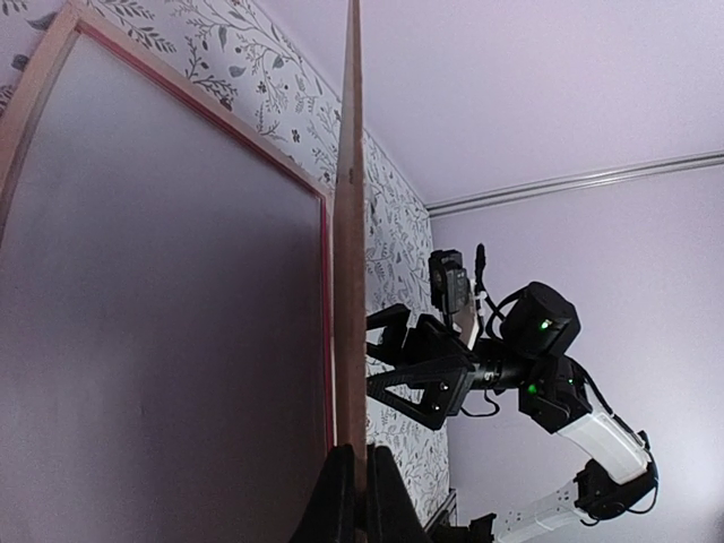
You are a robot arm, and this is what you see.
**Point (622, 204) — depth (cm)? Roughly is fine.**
82 cm

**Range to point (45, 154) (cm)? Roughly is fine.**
16 cm

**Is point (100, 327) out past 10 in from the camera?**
no

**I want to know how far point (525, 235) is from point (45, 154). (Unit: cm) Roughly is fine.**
97 cm

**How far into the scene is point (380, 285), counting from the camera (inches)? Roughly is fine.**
23 in

